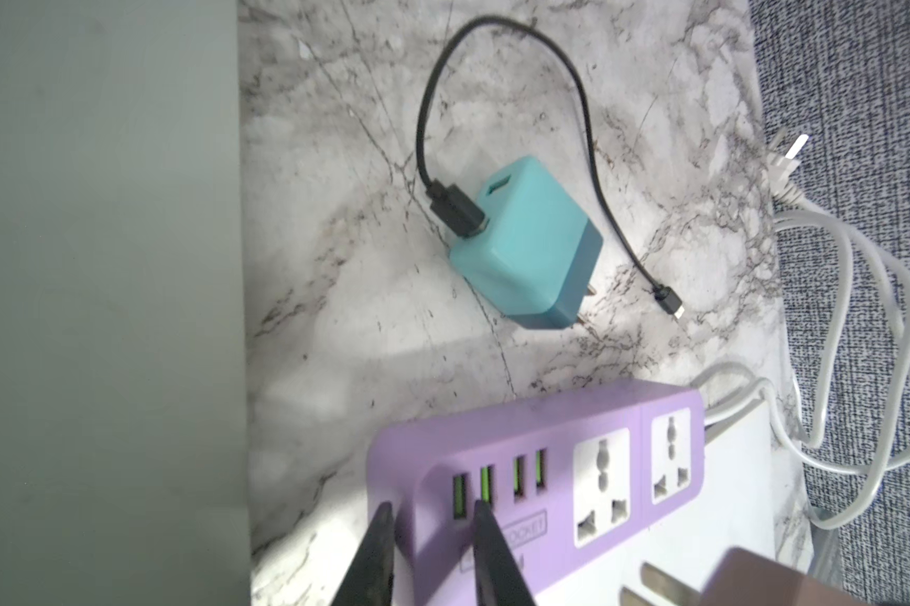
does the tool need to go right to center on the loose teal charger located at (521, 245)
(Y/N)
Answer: Y.
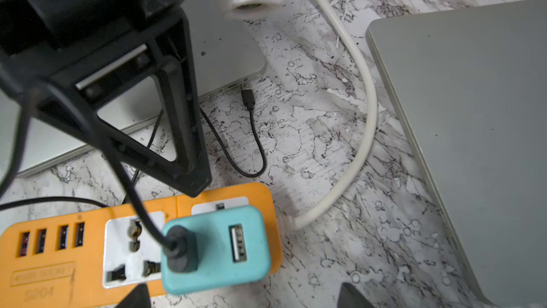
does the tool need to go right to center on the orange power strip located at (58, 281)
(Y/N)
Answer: N.
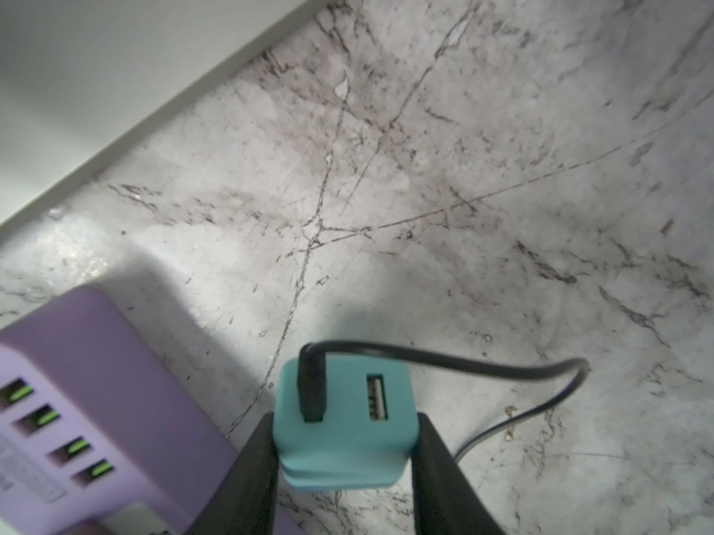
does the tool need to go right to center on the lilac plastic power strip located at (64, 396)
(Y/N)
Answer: N.
